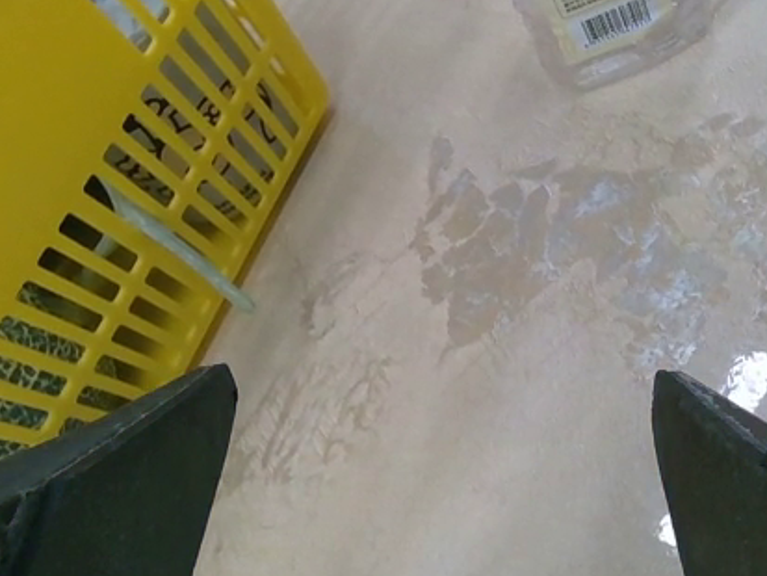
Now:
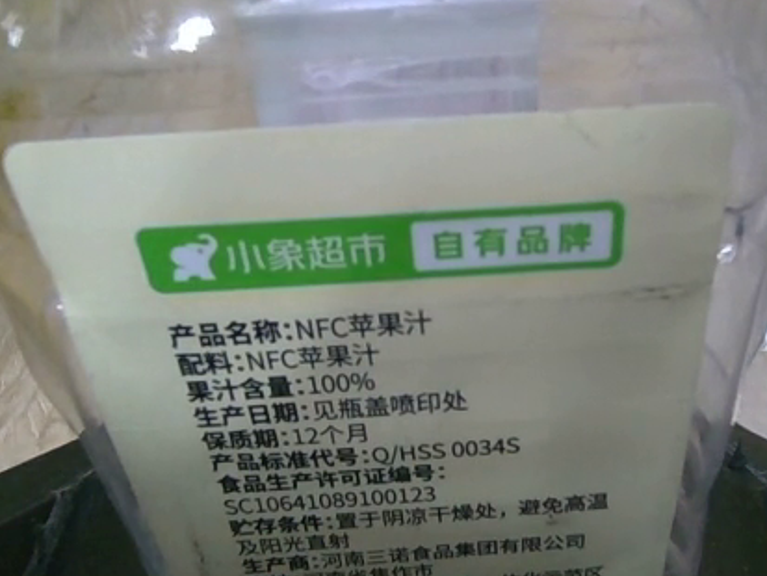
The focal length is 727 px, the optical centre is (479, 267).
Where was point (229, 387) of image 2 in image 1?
moved
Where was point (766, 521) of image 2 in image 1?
on the gripper
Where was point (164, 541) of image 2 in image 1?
on the gripper
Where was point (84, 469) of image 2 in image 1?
on the gripper
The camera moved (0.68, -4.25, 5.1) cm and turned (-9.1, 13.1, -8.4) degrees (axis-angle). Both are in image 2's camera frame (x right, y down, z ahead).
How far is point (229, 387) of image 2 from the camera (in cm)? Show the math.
Match in image 1: it moved, so can't triangulate
Depth ≈ 6.0 cm
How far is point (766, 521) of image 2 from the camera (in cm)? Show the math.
Match in image 1: it moves with the camera, so can't triangulate
Depth ≈ 8.3 cm
